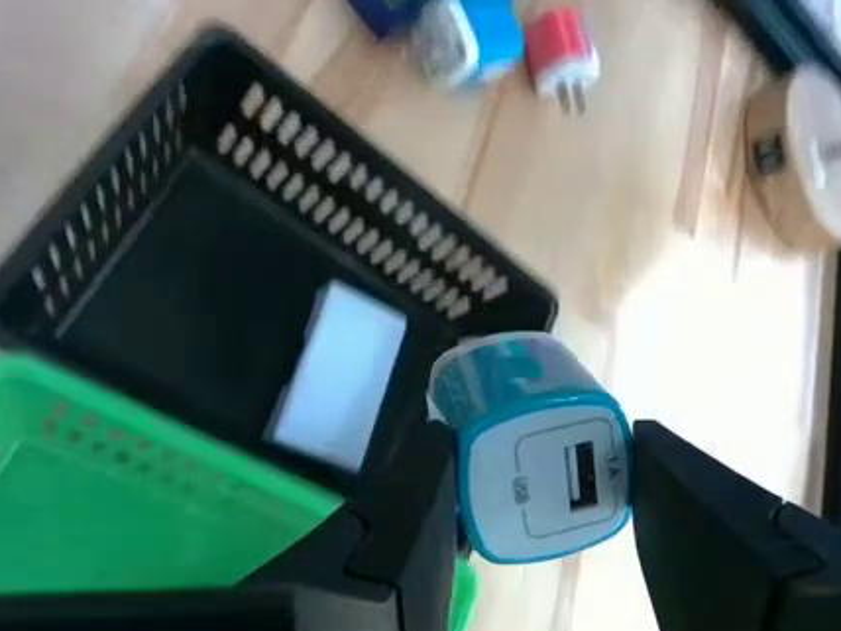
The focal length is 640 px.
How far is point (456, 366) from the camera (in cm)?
11.8
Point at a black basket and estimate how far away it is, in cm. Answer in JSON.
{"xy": [234, 203], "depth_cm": 23.7}
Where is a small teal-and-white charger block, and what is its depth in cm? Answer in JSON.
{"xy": [531, 413], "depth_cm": 9.8}
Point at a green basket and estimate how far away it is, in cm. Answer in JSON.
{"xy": [56, 492], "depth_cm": 19.2}
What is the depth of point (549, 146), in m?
0.349
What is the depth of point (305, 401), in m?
0.226
